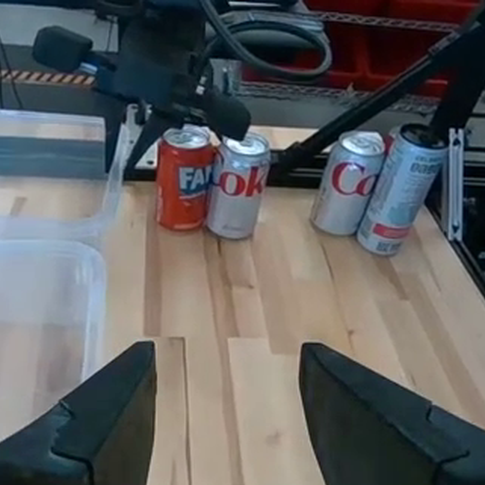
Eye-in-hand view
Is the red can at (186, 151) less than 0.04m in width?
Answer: No
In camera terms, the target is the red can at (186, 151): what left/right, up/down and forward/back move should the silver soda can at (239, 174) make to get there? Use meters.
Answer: 0.060m to the left, 0.023m up and 0.012m back
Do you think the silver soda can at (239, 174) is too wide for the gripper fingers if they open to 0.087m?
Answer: No
